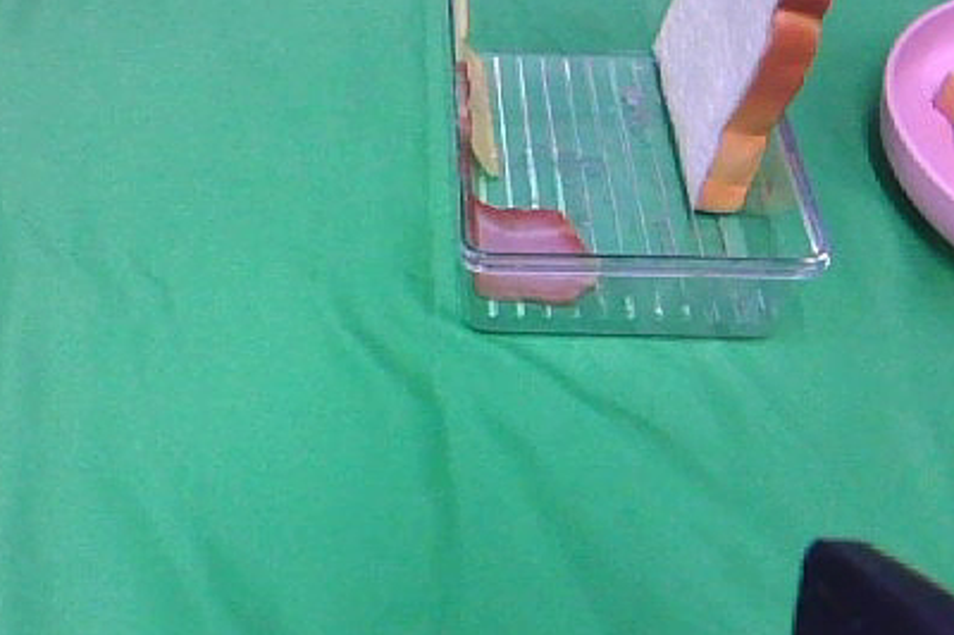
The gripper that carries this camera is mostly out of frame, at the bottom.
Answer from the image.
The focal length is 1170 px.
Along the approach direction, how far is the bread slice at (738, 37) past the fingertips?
~369mm
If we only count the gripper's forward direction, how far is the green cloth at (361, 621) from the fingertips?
~222mm
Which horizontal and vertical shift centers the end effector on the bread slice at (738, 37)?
Right: 153mm; up: 12mm
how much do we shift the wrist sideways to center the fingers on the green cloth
Right: 4mm
